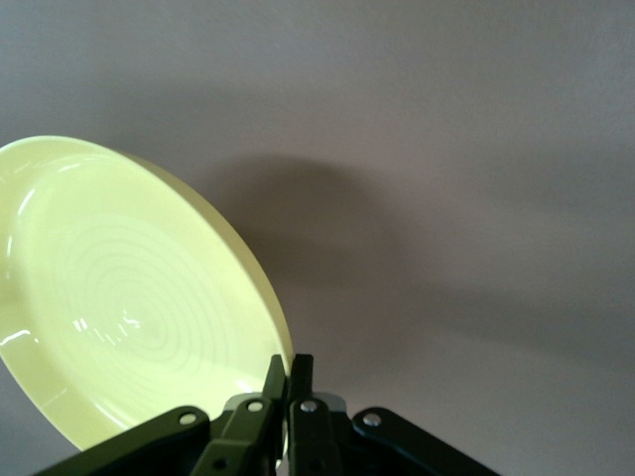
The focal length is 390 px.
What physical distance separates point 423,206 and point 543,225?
0.07 meters

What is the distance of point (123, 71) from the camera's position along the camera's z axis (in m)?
0.25

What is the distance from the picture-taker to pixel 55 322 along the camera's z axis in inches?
8.19

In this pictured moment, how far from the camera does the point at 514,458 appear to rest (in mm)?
293

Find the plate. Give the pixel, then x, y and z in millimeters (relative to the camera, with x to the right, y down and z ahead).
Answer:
(129, 308), at (-95, 35, 190)

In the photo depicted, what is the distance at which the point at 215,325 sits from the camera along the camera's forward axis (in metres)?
0.17

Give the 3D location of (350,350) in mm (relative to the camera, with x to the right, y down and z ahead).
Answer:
(23, 85, 292)

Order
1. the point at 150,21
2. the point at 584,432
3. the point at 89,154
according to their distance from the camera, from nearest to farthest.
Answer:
the point at 89,154
the point at 150,21
the point at 584,432

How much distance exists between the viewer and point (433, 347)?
10.76 inches

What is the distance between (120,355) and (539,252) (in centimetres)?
24.6

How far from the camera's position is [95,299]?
195 millimetres

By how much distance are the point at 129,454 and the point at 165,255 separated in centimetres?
9.0

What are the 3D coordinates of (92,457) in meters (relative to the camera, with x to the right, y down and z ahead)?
(-0.057, 0.054, 0.095)

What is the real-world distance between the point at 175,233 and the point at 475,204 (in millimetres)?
169

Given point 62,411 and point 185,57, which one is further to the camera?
point 185,57

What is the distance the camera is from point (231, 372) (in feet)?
0.59

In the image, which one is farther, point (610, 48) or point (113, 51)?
point (113, 51)

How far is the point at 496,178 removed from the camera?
220 mm
